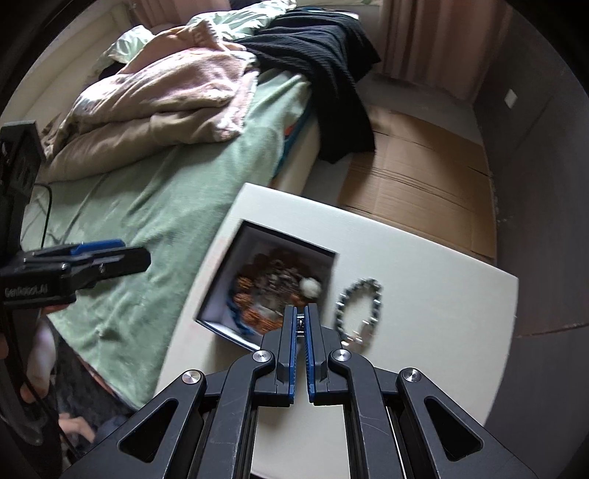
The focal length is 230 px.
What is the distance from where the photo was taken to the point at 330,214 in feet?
0.95

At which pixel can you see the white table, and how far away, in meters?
[424, 265], 0.249 meters

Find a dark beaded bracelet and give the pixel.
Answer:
(359,313)

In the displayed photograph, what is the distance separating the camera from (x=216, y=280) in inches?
8.54

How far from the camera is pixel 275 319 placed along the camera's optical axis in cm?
22.2

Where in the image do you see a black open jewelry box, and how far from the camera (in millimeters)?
(234, 247), 234 millimeters

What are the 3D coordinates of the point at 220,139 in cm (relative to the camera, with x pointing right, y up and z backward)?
(-12.9, 17.5, -35.5)

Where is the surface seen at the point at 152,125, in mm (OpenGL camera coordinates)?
(-258, 212, -318)

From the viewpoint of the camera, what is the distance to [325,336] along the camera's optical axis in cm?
9.1

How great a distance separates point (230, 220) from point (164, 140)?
0.22m

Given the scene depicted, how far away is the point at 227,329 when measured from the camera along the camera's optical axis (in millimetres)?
228

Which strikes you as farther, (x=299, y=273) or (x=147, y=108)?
(x=147, y=108)

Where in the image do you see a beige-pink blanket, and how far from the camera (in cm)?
(166,95), 32.5 cm

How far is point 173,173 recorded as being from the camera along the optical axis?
0.35 metres

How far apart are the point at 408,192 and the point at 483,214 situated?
36.9 centimetres

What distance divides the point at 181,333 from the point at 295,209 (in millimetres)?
221

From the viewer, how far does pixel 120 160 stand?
14.44 inches

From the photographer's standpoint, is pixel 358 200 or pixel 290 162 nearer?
pixel 290 162

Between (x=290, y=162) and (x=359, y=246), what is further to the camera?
(x=290, y=162)

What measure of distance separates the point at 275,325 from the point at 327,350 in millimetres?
144

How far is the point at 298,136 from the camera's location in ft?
1.94
